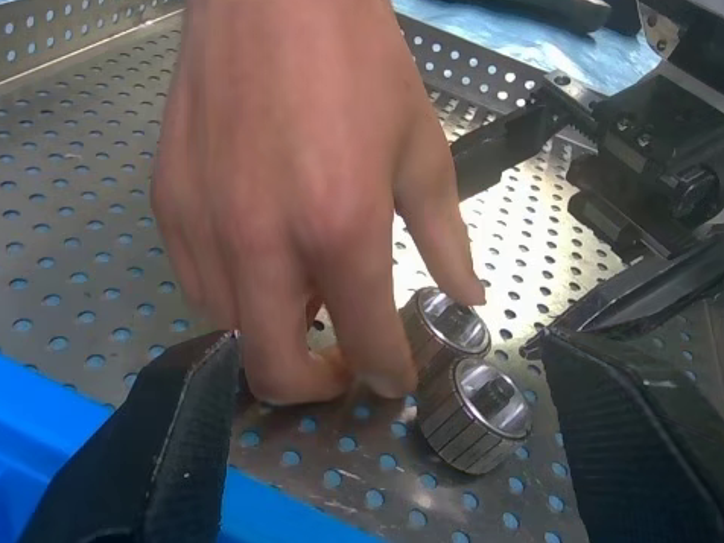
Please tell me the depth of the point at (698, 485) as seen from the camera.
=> 6.3 centimeters
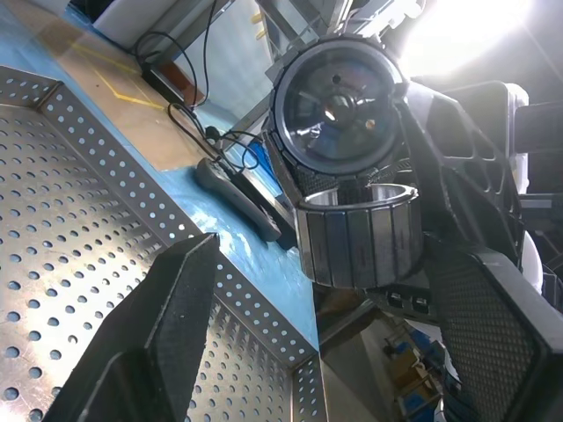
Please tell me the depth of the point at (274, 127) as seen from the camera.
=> 11.3 centimeters
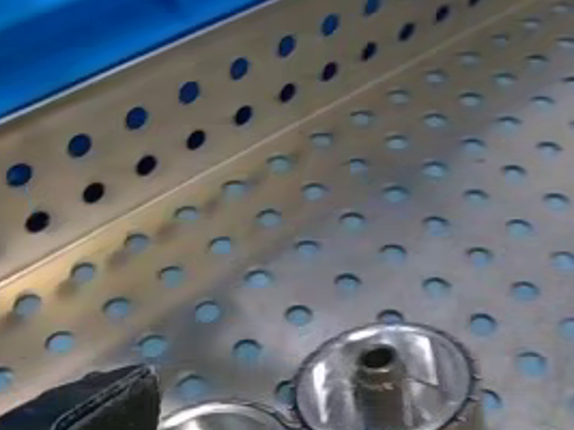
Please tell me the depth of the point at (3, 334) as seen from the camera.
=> 19.7 centimeters
